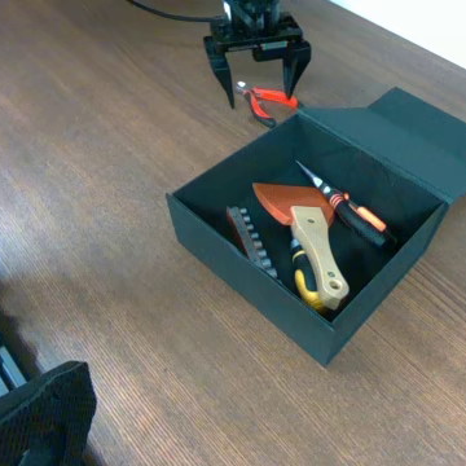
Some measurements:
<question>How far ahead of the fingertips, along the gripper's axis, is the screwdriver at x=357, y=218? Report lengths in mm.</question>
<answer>340 mm.</answer>
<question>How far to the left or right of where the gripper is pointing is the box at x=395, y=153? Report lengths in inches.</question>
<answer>4.2 in to the right.</answer>
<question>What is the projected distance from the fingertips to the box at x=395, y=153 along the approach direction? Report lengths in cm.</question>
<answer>38.6 cm.</answer>
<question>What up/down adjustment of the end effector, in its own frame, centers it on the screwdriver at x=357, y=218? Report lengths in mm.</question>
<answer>101 mm down.</answer>
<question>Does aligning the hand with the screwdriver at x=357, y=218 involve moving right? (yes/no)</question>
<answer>Yes.</answer>
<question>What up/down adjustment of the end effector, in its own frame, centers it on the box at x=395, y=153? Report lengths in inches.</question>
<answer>1.7 in down.</answer>
